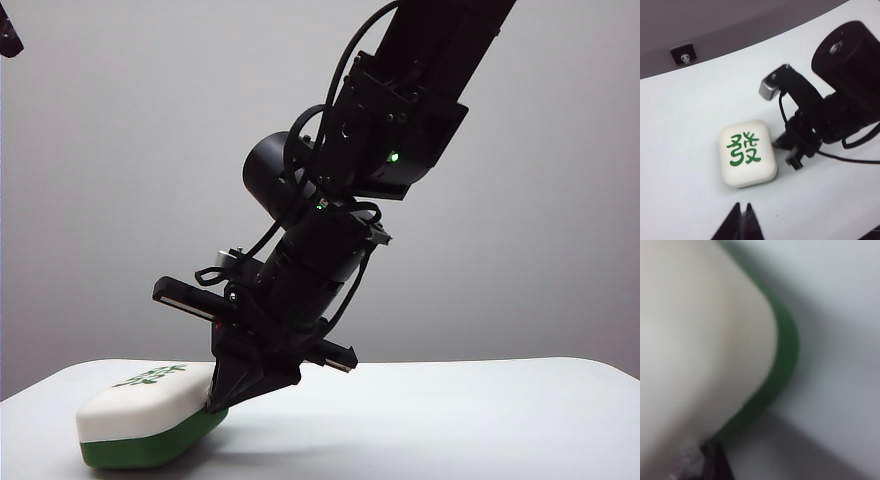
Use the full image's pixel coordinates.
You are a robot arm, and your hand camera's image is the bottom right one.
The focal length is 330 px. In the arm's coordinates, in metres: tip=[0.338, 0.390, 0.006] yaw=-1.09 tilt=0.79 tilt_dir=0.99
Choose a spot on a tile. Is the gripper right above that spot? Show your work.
Tile: pixel (643, 351)
Going straight down, the gripper lands at: (777, 421)
Gap right in the picture ≈ -0.012 m
Gap up in the picture ≈ 0.027 m
Picture right, in the arm's axes = (cos(yaw), sin(yaw)) = (cos(-1.09), sin(-1.09)) = (0.462, -0.887)
Picture up, in the arm's axes = (-sin(yaw), cos(yaw)) = (0.887, 0.462)
Move = gap right * picture right + gap up * picture up = -0.012 * (0.462, -0.887) + 0.027 * (0.887, 0.462) = (0.018, 0.023) m
Goal = tip + move = (0.338, 0.390) + (0.018, 0.023) = (0.356, 0.413) m
Distance to move = sqrt(0.018^2 + 0.023^2) = 0.029 m
Lined up (within 0.02 m)? 0.029 >= 0.02, so no
